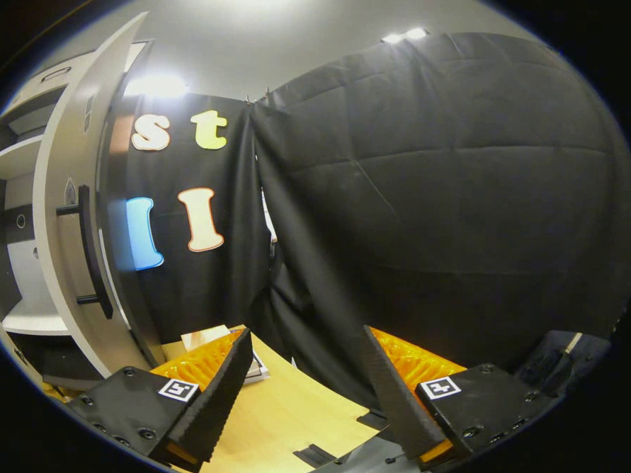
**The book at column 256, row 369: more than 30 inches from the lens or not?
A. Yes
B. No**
B

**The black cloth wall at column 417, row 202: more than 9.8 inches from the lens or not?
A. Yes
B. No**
A

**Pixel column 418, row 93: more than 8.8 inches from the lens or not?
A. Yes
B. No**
A

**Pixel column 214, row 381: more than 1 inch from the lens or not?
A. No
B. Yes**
B

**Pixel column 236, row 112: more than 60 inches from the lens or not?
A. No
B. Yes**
A

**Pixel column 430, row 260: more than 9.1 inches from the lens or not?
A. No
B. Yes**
B

